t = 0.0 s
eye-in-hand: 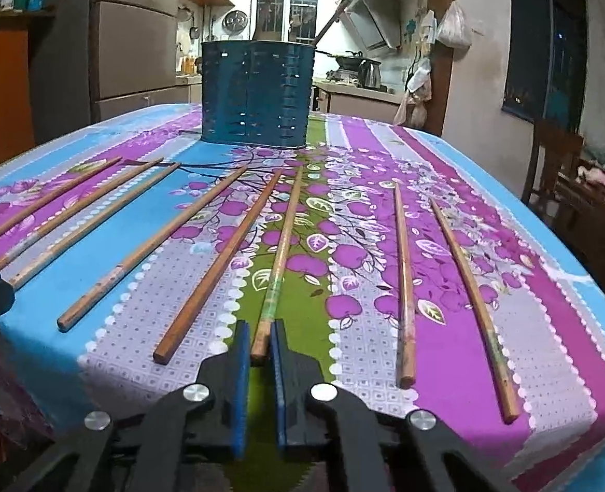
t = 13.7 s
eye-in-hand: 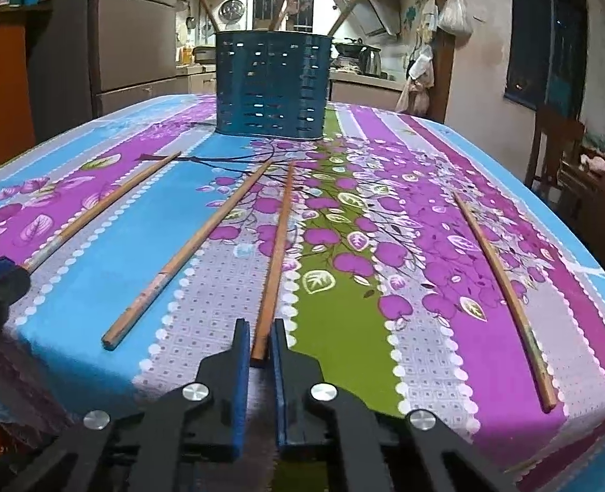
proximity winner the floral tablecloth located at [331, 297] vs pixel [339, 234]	floral tablecloth located at [331, 297]
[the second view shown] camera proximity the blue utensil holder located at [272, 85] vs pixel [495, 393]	pixel [495, 393]
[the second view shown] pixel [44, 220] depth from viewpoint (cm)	18.9
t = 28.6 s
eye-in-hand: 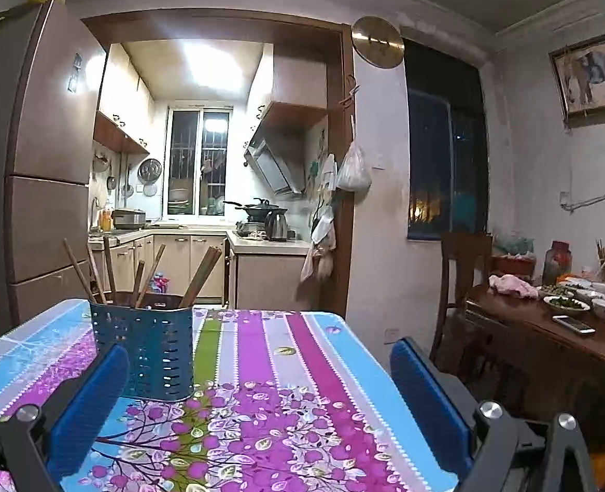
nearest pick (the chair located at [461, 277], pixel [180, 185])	chair located at [461, 277]
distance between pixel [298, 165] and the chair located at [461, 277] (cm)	149.1
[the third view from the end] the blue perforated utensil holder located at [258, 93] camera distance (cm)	36.8
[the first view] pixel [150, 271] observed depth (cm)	16.1
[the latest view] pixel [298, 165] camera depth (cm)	251.7
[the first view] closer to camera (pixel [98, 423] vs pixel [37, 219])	pixel [98, 423]
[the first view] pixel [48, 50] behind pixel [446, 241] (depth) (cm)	43.6
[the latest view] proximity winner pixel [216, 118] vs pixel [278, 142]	pixel [278, 142]
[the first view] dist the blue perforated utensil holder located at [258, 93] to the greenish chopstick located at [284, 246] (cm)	26.3
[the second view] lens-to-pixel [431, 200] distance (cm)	28.2
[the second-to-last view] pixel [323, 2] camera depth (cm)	282.3
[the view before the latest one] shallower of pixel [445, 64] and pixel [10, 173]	pixel [10, 173]
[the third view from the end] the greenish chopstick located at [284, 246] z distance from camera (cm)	19.6
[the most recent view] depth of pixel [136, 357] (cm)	36.6
